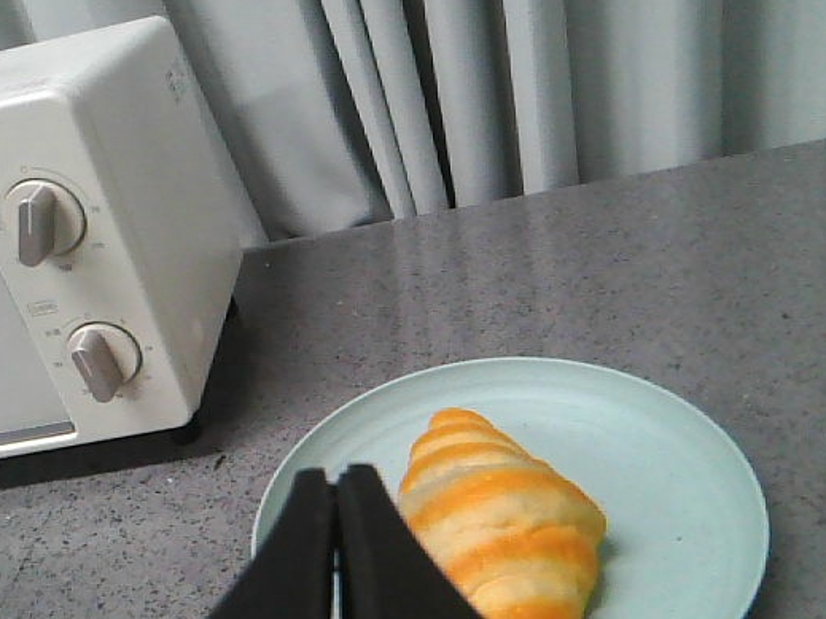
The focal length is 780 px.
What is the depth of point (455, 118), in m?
0.62
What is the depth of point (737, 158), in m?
0.62
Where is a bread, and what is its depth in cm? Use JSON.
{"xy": [510, 530], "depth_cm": 27.4}
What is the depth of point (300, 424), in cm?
43.5
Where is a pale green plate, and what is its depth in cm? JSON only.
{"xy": [683, 551], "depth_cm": 30.0}
